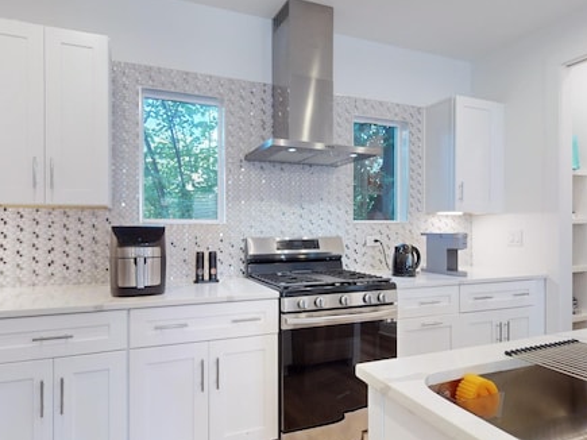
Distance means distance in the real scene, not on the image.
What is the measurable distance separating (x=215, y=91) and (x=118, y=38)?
0.67 meters

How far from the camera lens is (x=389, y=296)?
7.34 feet

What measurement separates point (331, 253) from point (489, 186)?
1525 mm

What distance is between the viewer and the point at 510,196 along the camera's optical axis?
3189 millimetres

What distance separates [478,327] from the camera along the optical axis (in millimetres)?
2645

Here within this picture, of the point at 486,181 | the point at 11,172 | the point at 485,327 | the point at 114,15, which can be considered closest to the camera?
the point at 11,172

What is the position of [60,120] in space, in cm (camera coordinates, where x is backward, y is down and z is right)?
(-176, -52, -123)

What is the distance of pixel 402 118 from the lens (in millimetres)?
3192

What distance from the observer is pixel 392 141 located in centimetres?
324

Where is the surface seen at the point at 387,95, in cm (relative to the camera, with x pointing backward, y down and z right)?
(-313, -105, 78)

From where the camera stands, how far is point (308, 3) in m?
2.44

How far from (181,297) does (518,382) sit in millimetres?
1380

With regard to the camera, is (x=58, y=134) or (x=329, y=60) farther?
(x=329, y=60)

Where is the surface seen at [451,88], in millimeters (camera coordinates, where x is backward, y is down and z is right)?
(-3473, -1211, 1434)

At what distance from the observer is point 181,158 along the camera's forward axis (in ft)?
7.95

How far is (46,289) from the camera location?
1.87 metres

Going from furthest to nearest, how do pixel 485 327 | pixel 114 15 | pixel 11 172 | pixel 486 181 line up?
1. pixel 486 181
2. pixel 485 327
3. pixel 114 15
4. pixel 11 172

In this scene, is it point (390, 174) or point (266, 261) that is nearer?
point (266, 261)

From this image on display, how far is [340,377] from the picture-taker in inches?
80.7

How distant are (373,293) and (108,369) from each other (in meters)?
1.49

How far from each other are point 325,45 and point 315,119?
53 centimetres

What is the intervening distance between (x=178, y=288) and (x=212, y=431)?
774mm
